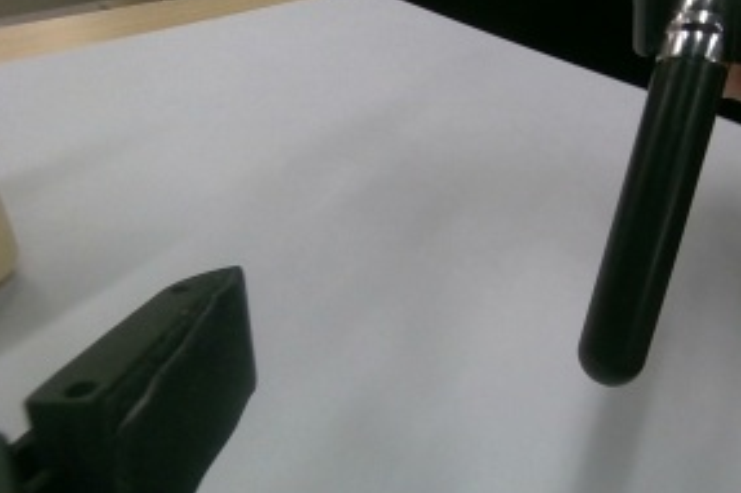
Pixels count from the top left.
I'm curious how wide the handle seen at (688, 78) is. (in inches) 0.6
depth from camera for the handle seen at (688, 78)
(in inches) 4.8
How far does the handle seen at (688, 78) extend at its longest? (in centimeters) 7.6
